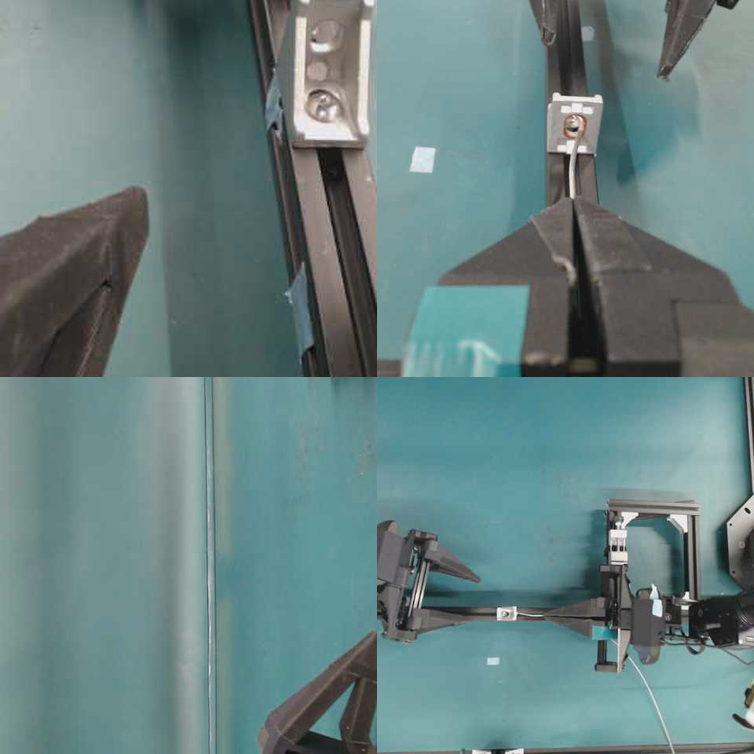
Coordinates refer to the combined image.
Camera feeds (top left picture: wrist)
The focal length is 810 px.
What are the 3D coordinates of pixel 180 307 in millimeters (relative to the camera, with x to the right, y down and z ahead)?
(-2, 30, 204)

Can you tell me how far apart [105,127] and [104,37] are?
4.0cm

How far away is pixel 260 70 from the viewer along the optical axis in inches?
9.16

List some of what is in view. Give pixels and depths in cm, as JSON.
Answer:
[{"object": "black rail", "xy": [358, 257], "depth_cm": 17.8}, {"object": "bracket", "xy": [324, 66], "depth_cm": 20.3}]

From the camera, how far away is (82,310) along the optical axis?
0.447ft

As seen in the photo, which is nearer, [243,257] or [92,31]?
[243,257]

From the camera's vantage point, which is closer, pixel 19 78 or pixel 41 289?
pixel 41 289

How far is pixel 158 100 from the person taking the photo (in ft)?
0.82

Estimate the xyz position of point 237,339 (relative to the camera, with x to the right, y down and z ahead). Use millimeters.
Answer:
(12, 37, 200)

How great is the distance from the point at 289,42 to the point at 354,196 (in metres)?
0.04

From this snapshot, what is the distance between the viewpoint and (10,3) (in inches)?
10.68

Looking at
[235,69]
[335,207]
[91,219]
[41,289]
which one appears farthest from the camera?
[235,69]

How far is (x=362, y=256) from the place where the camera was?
7.00 inches

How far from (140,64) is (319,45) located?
75 mm

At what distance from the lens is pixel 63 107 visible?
24.4cm

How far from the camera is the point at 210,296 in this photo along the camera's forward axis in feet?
0.68

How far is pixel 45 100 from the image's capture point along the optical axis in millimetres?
245
